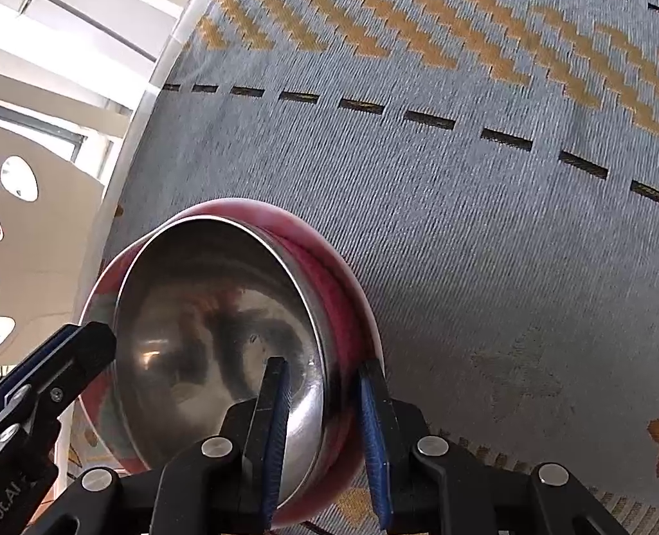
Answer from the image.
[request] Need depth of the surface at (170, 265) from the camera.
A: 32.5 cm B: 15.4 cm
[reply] B
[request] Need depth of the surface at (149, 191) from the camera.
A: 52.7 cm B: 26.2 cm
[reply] B
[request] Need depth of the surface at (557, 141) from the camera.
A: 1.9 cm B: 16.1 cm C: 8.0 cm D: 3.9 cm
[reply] B
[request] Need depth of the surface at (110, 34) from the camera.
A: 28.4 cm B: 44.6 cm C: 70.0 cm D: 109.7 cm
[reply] C
